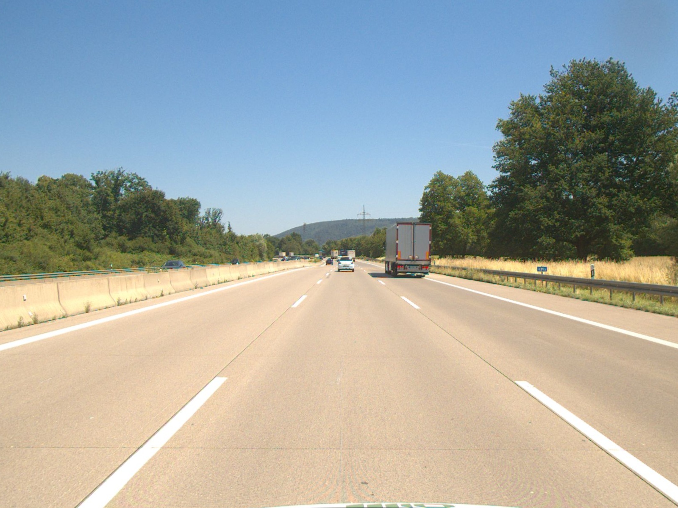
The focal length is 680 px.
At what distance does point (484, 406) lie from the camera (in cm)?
703

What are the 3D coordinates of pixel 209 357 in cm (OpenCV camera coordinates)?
(-193, 147, 1031)

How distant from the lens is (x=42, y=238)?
78.0m

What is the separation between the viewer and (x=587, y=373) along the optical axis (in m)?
8.98

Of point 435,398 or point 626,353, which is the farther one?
point 626,353

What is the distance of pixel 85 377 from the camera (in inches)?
338

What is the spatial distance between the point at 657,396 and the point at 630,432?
1851 millimetres

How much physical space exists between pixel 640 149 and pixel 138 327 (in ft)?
180

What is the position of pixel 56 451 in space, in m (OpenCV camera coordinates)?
(-2.19, 1.46, 5.39)

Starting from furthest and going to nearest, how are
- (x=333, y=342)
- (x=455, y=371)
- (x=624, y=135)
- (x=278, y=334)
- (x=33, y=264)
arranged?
1. (x=33, y=264)
2. (x=624, y=135)
3. (x=278, y=334)
4. (x=333, y=342)
5. (x=455, y=371)

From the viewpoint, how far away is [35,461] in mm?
5128

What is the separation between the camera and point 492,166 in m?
67.5

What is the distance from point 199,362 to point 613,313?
13154 mm

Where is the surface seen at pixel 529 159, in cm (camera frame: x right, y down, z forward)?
(1786, -842, 6352)

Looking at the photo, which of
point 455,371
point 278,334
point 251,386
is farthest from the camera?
point 278,334

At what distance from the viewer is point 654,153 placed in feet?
199

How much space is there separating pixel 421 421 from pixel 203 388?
111 inches

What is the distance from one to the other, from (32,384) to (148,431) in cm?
289

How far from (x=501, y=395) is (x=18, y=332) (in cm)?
994

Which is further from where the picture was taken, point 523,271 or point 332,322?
point 523,271

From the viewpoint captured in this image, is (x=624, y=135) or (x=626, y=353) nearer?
(x=626, y=353)

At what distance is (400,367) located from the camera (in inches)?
370

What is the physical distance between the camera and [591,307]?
2099cm
